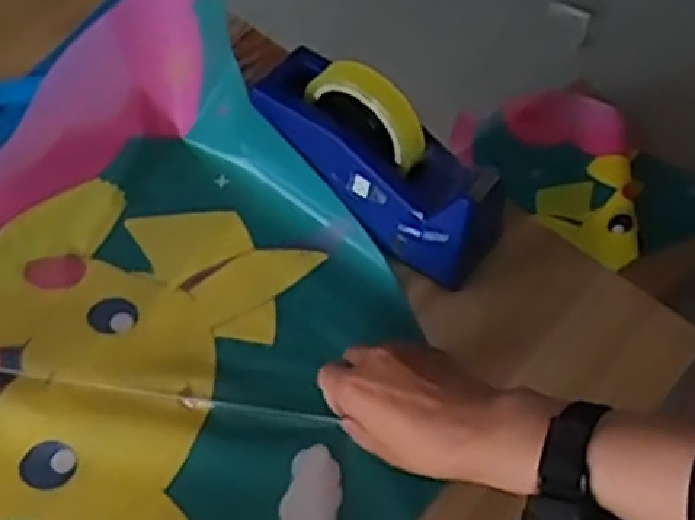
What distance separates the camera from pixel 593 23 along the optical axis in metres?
1.68

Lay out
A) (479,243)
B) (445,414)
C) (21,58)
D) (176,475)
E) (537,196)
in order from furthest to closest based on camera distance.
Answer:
(537,196) → (21,58) → (479,243) → (176,475) → (445,414)

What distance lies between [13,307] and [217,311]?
0.15 meters

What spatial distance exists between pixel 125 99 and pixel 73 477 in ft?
1.07

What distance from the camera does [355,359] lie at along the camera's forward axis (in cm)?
59.5

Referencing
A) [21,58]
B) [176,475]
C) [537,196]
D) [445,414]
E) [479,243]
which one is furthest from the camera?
[537,196]

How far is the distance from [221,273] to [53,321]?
0.13 meters

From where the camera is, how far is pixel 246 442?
24.86 inches

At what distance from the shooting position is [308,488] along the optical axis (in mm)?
606

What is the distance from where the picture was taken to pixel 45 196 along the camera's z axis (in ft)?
2.40

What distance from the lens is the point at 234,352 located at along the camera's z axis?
0.67m

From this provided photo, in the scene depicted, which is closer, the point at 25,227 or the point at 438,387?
the point at 438,387

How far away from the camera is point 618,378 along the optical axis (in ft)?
2.26

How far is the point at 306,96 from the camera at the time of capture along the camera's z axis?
68.0 cm

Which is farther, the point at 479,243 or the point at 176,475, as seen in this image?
the point at 479,243

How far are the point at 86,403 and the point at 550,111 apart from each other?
1014mm

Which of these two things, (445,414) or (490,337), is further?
(490,337)

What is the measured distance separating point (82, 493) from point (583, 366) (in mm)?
379

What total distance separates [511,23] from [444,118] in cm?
34.8

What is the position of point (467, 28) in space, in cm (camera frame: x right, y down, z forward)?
(24.8, -48.0, 185.5)

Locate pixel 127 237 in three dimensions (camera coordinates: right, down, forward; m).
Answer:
(-0.175, -0.018, 0.722)

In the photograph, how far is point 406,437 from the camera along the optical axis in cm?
53.6

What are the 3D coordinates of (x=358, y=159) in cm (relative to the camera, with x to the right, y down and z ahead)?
(0.8, -7.4, 65.9)
